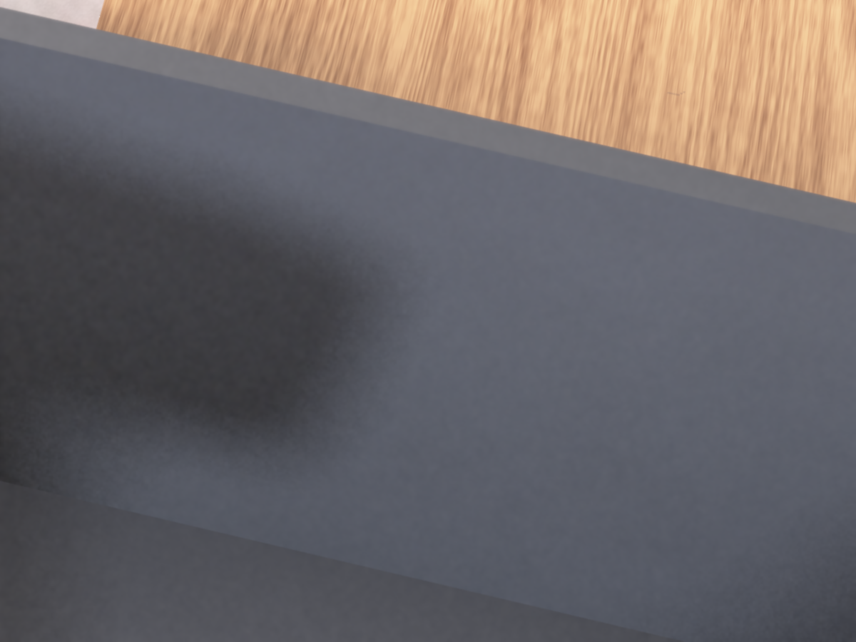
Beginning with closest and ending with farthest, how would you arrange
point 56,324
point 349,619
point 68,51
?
1. point 68,51
2. point 56,324
3. point 349,619

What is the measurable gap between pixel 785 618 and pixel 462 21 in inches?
9.02

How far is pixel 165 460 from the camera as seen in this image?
2.259 feet

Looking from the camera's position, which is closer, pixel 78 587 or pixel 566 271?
pixel 566 271

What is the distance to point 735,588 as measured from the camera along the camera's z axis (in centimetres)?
68.2

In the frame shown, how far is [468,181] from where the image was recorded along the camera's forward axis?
58.4 cm

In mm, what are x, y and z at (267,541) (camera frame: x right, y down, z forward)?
(-41, 56, 708)

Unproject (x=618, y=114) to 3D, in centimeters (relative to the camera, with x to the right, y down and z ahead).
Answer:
(5.6, -6.0, 81.4)

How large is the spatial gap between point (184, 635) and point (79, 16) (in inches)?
6.14

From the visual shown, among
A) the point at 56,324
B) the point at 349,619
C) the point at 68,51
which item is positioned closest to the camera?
the point at 68,51

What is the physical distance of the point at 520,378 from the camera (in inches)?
24.94

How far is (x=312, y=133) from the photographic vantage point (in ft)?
1.910

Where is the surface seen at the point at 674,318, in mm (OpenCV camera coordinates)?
(54, -1, 606)

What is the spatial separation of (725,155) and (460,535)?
17.6 cm

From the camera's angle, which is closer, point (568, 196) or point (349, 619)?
point (568, 196)

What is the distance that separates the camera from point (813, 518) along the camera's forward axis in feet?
2.141

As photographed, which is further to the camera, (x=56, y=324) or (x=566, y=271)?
(x=56, y=324)

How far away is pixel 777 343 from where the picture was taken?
23.82 inches

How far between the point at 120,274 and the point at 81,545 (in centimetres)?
9.8

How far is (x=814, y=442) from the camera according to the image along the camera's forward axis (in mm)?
630

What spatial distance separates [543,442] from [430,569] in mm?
68

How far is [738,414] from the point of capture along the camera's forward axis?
628 mm
